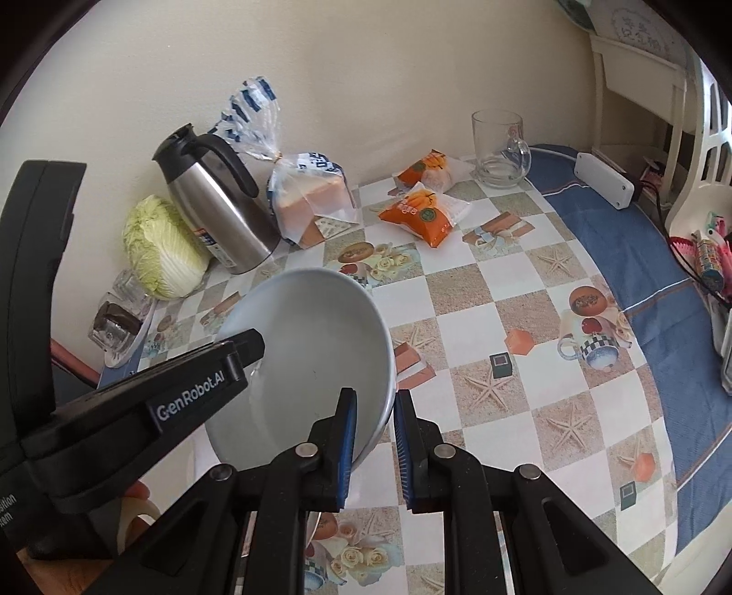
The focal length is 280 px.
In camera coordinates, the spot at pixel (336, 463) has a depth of 7.0 cm.
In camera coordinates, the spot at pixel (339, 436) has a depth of 8.1 cm.
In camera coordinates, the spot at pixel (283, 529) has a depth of 4.5 cm.
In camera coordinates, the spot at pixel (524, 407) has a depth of 22.3 cm.
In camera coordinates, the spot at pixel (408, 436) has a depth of 8.2 cm.
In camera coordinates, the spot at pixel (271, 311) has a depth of 15.6 cm.
